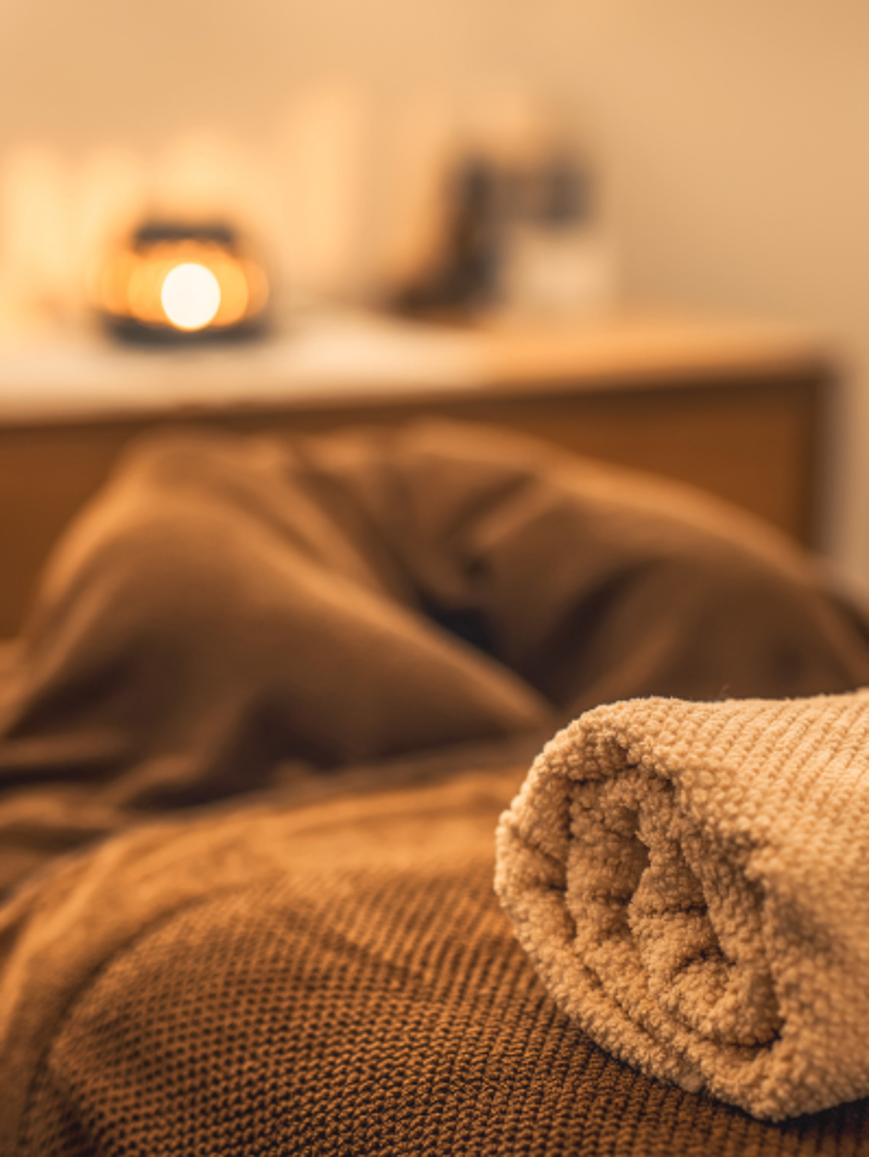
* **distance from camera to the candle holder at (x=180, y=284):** 4 ft
